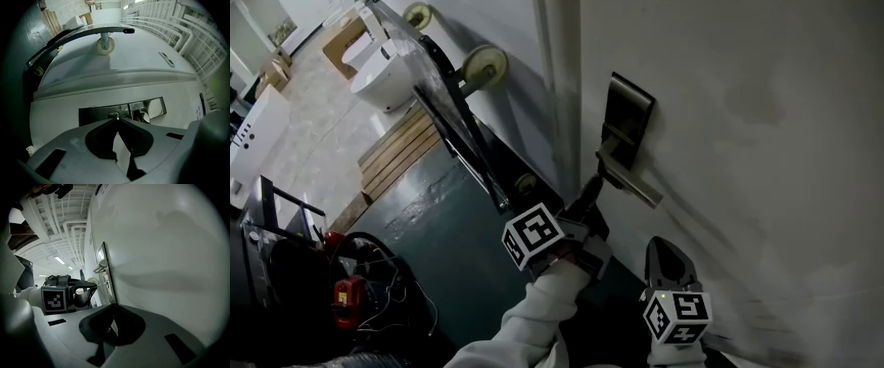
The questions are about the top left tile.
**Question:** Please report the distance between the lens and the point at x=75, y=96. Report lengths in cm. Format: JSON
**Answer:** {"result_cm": 19.4}

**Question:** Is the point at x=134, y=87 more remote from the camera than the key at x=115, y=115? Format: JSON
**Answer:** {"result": true}

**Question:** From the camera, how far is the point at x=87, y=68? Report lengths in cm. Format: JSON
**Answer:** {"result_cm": 29.3}

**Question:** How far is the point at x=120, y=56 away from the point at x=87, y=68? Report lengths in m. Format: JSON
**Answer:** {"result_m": 0.223}

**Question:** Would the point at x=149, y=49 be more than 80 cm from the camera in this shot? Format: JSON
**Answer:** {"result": false}

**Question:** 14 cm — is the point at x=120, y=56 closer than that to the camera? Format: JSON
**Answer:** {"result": false}

